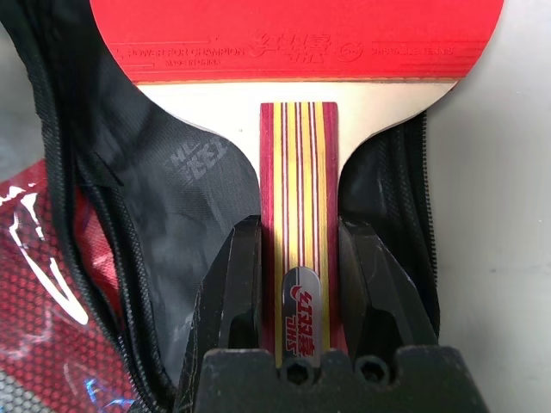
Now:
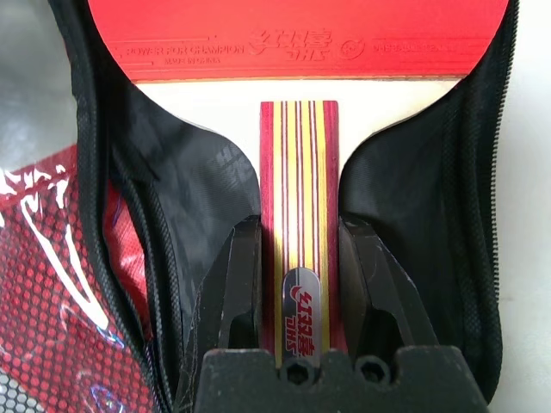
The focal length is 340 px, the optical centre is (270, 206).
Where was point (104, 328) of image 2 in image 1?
[85, 323]
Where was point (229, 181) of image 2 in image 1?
[184, 180]
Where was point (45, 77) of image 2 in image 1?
[12, 97]
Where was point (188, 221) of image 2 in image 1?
[151, 219]
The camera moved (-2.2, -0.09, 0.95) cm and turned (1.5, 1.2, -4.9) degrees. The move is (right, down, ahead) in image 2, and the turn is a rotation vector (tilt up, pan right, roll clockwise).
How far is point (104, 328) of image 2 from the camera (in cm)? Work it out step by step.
Match in image 1: (85, 323)
Lens distortion: small
Corrected for the turn = (85, 323) rotated by (-1.5, -1.2, 4.9) degrees = (64, 318)
Shift in x = 64 - 104 = -40 px
Pixels from centre = 64 - 270 = -206 px
Depth = (focal length · move right - pixels from centre · move ahead) / shift = (340 · (-2.2) - (-206) · 0.95) / (-40) = (-748 - (-195.7)) / (-40) = -552.3 / (-40) = 13.8 cm
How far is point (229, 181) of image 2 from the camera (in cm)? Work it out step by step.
Match in image 1: (184, 180)
Lens distortion: small
Corrected for the turn = (184, 180) rotated by (-1.5, -1.2, 4.9) degrees = (179, 181)
Shift in x = 179 - 229 = -50 px
Pixels from centre = 179 - 270 = -91 px
Depth = (focal length · move right - pixels from centre · move ahead) / shift = (340 · (-2.2) - (-91) · 0.95) / (-50) = (-748 - (-86.45)) / (-50) = -661.55 / (-50) = 13.2 cm
